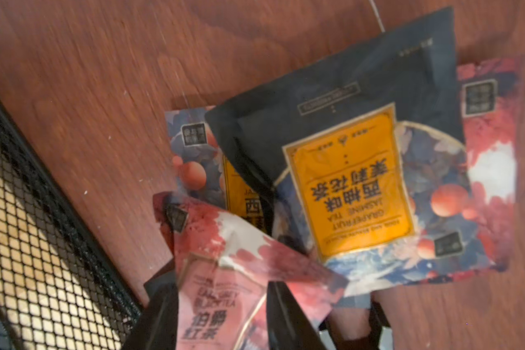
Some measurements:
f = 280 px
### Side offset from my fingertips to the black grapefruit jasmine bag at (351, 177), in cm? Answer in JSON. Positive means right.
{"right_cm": 4.2}

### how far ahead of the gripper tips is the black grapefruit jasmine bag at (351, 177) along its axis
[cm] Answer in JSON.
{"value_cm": 1.8}

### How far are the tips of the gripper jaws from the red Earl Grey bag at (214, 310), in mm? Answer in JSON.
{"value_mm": 6}

